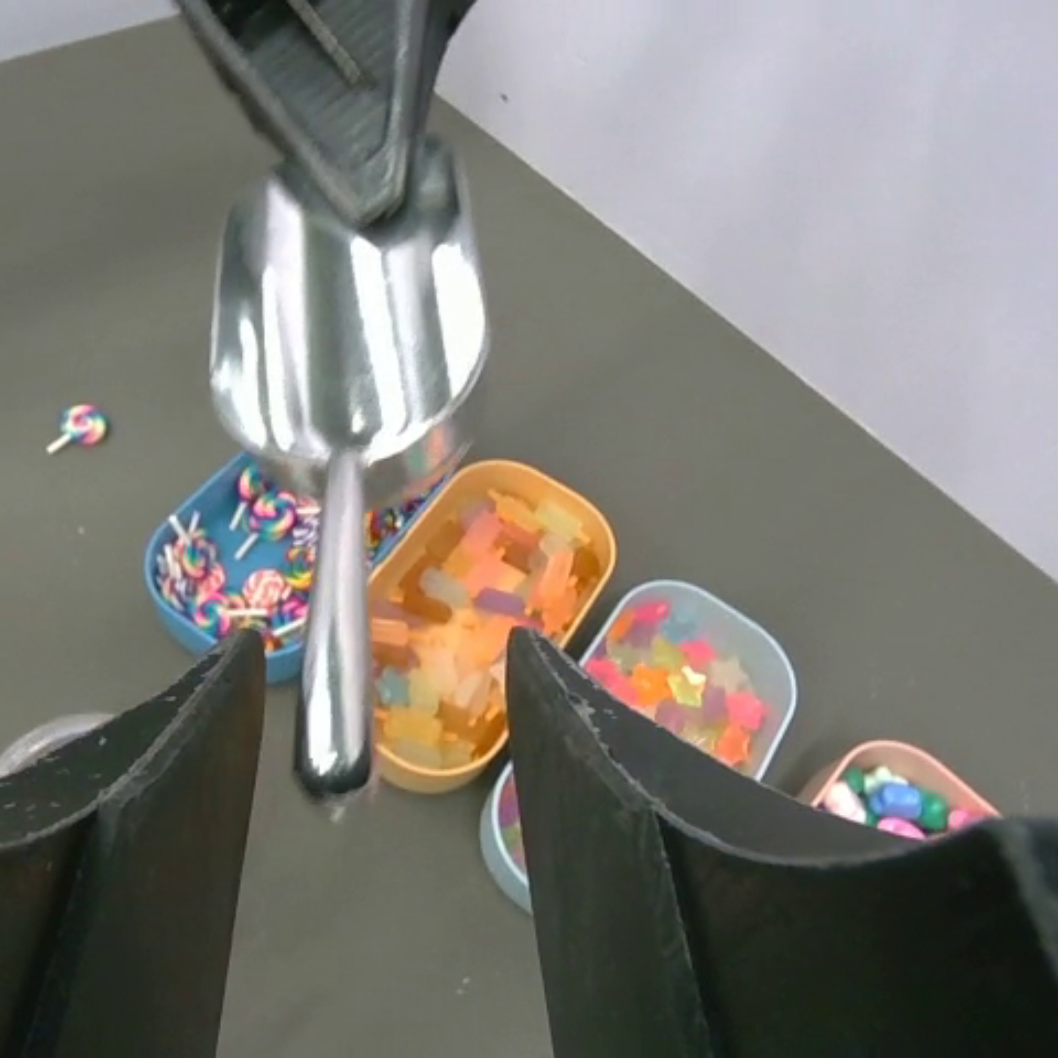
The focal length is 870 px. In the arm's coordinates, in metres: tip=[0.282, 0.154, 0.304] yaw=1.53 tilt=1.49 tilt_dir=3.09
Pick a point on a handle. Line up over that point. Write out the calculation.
Handle: at (333, 629)
Spot straight below the gripper: (296, 951)
Offset right in the image ≈ -0.011 m (measured in the arm's xy plane; from this camera angle, the point appears right of the landing spot)
Offset up in the image ≈ -0.009 m (measured in the arm's xy plane; from this camera angle, the point appears above the landing spot)
Image right, in the arm's axes = (cos(yaw), sin(yaw)) = (cos(1.53), sin(1.53)) = (0.041, 0.999)
Image up, in the arm's axes = (-sin(yaw), cos(yaw)) = (-0.999, 0.041)
Move = offset right · image right + offset up · image up = -0.011 · (0.041, 0.999) + (-0.009) · (-0.999, 0.041) = (0.009, -0.011) m
New position = tip + move = (0.282, 0.154) + (0.009, -0.011) = (0.291, 0.143) m
Length of the move = √(0.009² + (-0.011)²) = 0.014 m
Lined up already (within 0.02 m)? 0.014 < 0.02, so yes
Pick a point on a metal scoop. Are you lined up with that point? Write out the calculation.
Metal scoop: at (349, 331)
Spot straight below the gripper: (296, 951)
Offset right in the image ≈ -0.010 m (measured in the arm's xy plane; from this camera angle, the point appears right of the landing spot)
Offset up in the image ≈ 0.074 m
Image right, in the arm's axes = (cos(yaw), sin(yaw)) = (cos(1.53), sin(1.53)) = (0.041, 0.999)
Image up, in the arm's axes = (-sin(yaw), cos(yaw)) = (-0.999, 0.041)
Move = offset right · image right + offset up · image up = -0.010 · (0.041, 0.999) + 0.074 · (-0.999, 0.041) = (-0.074, -0.007) m
New position = tip + move = (0.282, 0.154) + (-0.074, -0.007) = (0.208, 0.147) m
Length of the move = √((-0.074)² + (-0.007)²) = 0.074 m
Lined up (within 0.02 m)? 0.074 ≥ 0.02, so no
